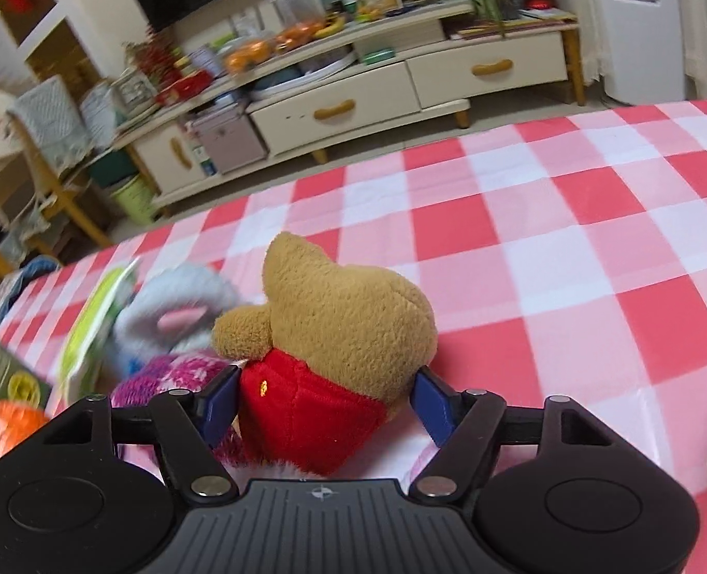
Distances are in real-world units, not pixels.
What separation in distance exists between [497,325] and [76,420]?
0.175m

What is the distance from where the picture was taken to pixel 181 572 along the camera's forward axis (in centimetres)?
3.9

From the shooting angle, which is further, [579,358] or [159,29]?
[159,29]

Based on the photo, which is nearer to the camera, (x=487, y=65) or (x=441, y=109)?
(x=487, y=65)

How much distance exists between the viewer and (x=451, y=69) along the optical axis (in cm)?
106.6

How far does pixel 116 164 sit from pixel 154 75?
0.434 metres

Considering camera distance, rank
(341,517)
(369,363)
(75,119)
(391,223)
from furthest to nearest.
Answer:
1. (75,119)
2. (391,223)
3. (369,363)
4. (341,517)

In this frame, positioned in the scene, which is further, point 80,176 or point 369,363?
point 80,176

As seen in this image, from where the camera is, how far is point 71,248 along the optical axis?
5.631 feet

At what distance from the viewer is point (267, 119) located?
120.7cm

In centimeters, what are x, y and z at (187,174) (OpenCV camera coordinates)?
(-66.9, -45.8, 142.1)

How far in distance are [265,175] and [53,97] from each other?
1.169m

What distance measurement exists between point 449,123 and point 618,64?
658 millimetres

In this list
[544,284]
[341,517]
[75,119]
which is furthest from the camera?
[75,119]

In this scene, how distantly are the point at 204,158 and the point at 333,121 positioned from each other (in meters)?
0.531

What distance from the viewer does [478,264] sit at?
21.0cm

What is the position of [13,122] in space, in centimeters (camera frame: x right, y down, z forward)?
(-147.7, -72.6, 106.7)

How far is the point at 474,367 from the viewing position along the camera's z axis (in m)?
0.169

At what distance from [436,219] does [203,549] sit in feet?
0.761

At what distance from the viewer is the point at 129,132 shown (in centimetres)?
127.3

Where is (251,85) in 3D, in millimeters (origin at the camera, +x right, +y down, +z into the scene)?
(-346, -707, 1183)

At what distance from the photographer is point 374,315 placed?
117mm

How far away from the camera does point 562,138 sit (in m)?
0.256
